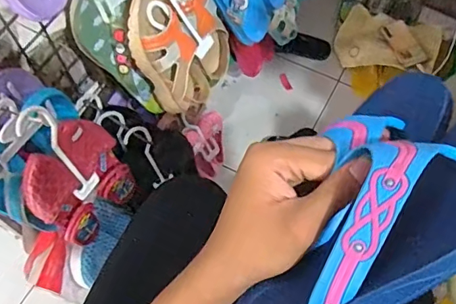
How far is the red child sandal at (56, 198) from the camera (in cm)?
63.1
